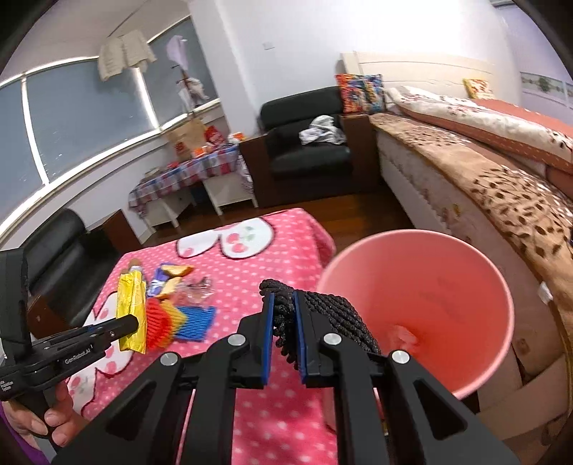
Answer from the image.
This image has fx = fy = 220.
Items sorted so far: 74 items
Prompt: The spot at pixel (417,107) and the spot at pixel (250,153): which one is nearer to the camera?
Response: spot at pixel (417,107)

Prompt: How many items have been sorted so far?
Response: So far, 74 items have been sorted.

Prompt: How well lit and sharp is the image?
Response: The room is brightly lit and the picture is mostly clear.

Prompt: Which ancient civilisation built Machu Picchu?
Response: The Inca

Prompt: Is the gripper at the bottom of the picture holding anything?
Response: It seems to be holding a dark, speckled piece of fabric between its black fingers.

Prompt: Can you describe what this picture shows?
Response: A black gripper reaches over a table with a pink polka-dot cover, a large pink tub and some small colourful items, in a room with a bed, dark armchairs and slanted windows.

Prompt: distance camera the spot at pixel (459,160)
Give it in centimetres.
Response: 45.9

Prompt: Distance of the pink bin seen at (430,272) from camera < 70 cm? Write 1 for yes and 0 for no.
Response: 1

